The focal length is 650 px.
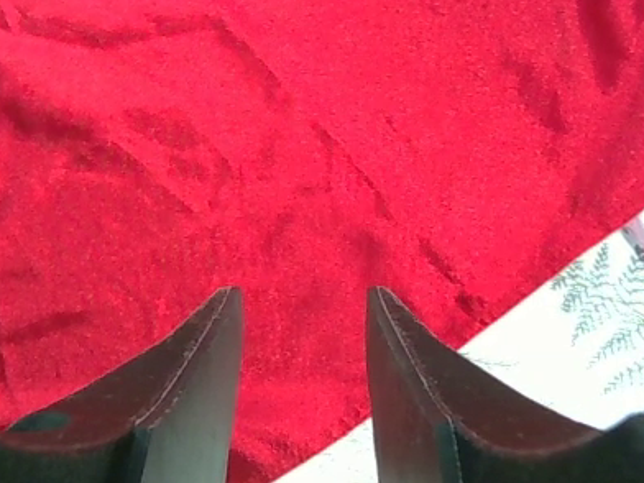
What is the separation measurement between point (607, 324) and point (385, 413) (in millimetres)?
209

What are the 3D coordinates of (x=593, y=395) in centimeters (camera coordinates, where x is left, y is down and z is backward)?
(-12.0, 6.7, -28.7)

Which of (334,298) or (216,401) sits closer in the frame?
(216,401)

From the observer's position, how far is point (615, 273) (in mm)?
285

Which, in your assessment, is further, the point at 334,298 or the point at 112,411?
the point at 334,298

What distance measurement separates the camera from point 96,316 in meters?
0.315

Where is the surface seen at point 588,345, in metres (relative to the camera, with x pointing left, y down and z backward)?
(-0.117, 0.046, -0.287)

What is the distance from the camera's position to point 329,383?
30.0cm

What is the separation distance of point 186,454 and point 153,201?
238 millimetres

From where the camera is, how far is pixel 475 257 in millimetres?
290

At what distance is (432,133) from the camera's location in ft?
0.954

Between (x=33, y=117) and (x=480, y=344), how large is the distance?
0.242m

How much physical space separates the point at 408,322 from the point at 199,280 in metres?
0.201

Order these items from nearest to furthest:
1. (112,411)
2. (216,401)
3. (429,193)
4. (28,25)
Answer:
(112,411) < (216,401) < (429,193) < (28,25)

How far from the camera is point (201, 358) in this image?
100 mm

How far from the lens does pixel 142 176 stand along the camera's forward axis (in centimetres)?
31.0

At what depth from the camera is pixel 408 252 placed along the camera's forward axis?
0.294 metres

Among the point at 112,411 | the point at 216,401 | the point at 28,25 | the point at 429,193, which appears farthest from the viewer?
the point at 28,25

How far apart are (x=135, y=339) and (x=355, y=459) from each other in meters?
0.119

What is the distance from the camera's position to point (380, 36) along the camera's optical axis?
0.960 feet

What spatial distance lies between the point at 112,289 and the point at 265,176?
3.68 inches

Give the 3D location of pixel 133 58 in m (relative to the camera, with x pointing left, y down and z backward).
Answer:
(0.091, -0.089, -0.308)

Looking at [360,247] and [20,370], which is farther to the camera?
[20,370]
